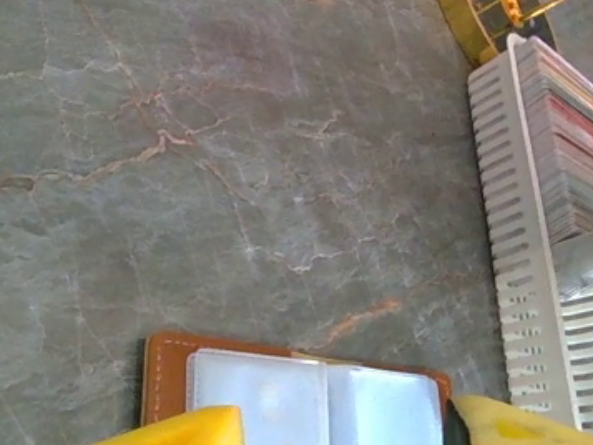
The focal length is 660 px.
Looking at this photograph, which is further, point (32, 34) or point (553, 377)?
point (553, 377)

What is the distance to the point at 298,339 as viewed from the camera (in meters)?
0.257

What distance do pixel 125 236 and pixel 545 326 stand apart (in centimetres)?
22.4

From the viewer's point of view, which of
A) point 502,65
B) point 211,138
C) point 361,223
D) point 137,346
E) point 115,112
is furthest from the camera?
point 502,65

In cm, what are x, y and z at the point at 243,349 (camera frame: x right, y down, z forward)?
(-1.8, 4.4, 23.0)

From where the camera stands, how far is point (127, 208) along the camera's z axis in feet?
0.727

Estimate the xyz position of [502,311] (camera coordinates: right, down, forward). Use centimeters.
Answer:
(11.7, 5.0, 36.6)

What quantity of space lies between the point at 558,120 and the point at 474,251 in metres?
0.095

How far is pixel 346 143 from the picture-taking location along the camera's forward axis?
0.319 meters

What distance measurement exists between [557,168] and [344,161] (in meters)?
0.133

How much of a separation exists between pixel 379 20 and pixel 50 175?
239mm

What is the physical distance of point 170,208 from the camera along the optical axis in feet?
0.768

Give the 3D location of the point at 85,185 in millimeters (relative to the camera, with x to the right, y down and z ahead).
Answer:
(-67, -12, 214)

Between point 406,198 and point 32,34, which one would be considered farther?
point 406,198

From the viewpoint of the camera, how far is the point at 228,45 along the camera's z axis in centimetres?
28.1

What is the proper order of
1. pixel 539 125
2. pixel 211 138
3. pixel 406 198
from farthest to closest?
1. pixel 539 125
2. pixel 406 198
3. pixel 211 138

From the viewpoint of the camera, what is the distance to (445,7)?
445 mm

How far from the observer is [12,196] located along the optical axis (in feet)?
0.644

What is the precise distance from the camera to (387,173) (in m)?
0.335

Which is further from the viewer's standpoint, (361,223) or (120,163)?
(361,223)

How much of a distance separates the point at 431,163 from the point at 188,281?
18.9cm

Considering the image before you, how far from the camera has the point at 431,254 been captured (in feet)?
1.116

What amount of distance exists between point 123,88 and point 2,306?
8.9 centimetres
